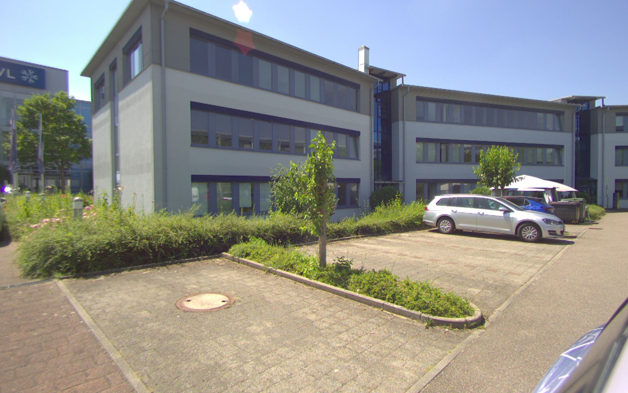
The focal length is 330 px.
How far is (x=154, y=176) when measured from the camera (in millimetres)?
13598

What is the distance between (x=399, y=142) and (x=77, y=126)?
3100cm

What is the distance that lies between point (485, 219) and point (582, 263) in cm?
426

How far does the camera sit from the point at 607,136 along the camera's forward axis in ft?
107

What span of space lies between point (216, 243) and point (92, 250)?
93.6 inches

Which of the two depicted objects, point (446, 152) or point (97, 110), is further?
point (446, 152)

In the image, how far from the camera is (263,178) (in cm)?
1734

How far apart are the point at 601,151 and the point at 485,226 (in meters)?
31.6

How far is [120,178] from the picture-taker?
1760 centimetres

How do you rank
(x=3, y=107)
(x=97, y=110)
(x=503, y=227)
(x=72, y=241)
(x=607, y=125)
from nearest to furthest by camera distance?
(x=72, y=241)
(x=503, y=227)
(x=97, y=110)
(x=607, y=125)
(x=3, y=107)

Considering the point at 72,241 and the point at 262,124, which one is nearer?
the point at 72,241

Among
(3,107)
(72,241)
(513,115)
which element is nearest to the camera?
(72,241)

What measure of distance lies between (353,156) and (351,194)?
2.54 meters

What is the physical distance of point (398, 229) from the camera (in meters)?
12.5

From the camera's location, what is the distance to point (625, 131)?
106 feet

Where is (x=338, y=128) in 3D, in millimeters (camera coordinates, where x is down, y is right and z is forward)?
(-4295, 1626, 21362)

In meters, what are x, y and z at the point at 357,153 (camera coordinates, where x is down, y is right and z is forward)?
(-2.91, 3.07, 23.21)

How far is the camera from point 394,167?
2629 centimetres

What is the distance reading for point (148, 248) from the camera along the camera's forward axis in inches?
245

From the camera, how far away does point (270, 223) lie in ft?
27.1

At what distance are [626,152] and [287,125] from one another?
116 feet

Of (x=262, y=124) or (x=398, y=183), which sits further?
(x=398, y=183)

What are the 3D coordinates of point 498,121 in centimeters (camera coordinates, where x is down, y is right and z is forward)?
(-636, 1625, 2891)
